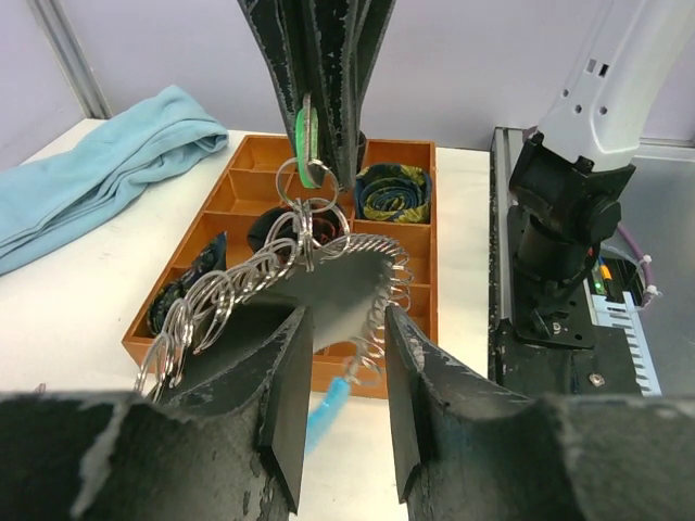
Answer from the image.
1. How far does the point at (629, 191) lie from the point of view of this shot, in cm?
54.4 cm.
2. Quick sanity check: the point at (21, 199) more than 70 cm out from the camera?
No.
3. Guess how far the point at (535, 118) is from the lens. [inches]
25.5 in.
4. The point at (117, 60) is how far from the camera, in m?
0.724 m.
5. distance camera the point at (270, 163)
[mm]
588 mm.
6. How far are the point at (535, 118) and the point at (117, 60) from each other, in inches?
27.7 in.
